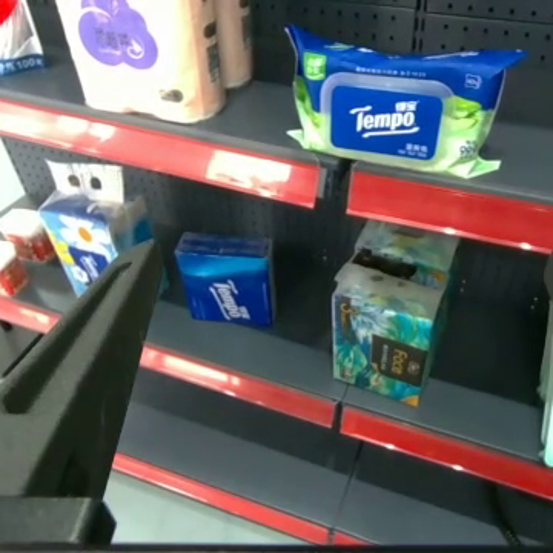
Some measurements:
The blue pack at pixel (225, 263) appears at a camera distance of 78.1 cm.
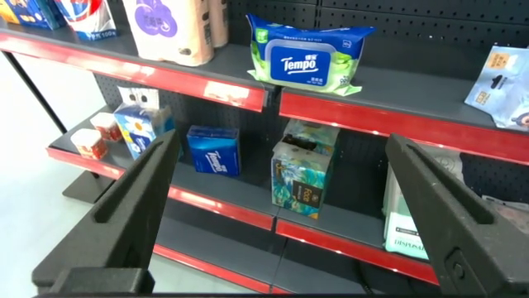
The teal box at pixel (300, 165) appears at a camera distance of 62.3 cm.
